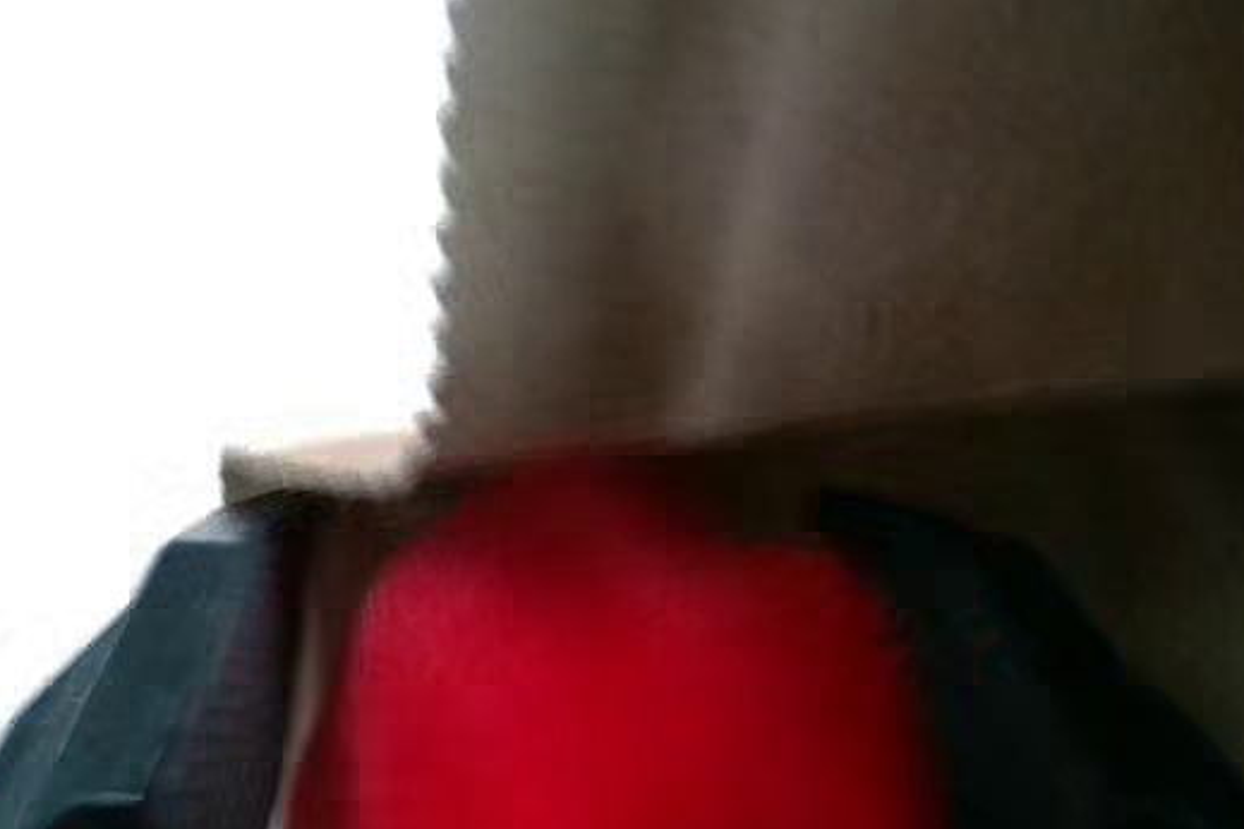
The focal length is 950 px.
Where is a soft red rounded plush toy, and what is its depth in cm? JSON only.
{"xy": [617, 818], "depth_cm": 6.6}
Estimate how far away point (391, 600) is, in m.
0.075
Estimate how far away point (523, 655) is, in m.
0.071
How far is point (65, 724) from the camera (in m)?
0.063
